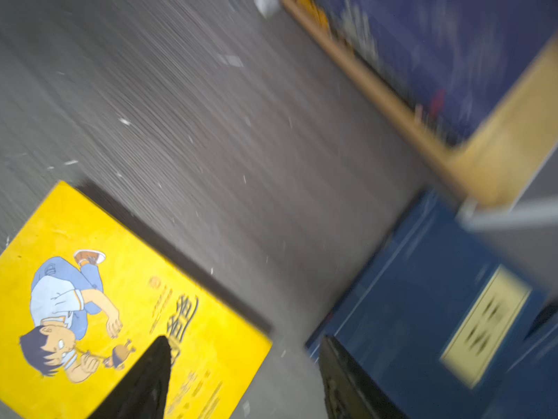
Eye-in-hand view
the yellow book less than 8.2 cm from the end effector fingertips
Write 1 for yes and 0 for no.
0
